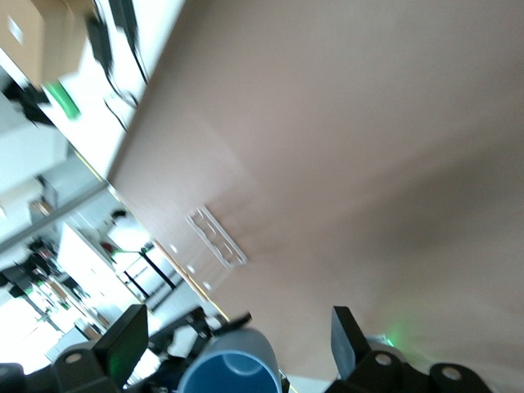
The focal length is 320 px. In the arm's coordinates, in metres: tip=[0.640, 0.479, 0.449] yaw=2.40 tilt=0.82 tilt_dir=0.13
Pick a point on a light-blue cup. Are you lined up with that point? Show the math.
Light-blue cup: at (239, 362)
Spot straight below the gripper: (430, 68)
Gap right in the image ≈ -0.041 m
Gap up in the image ≈ -0.187 m
Image right, in the arm's axes = (cos(yaw), sin(yaw)) = (cos(2.40), sin(2.40)) = (-0.737, 0.675)
Image up, in the arm's axes = (-sin(yaw), cos(yaw)) = (-0.675, -0.737)
Move = gap right · image right + gap up · image up = -0.041 · (-0.737, 0.675) + (-0.187) · (-0.675, -0.737) = (0.156, 0.110) m
Target = tip + move = (0.640, 0.479) + (0.156, 0.110) = (0.796, 0.589) m
Length of the move = √(0.156² + 0.110²) = 0.191 m
Lined up (within 0.02 m)? 0.191 ≥ 0.02, so no
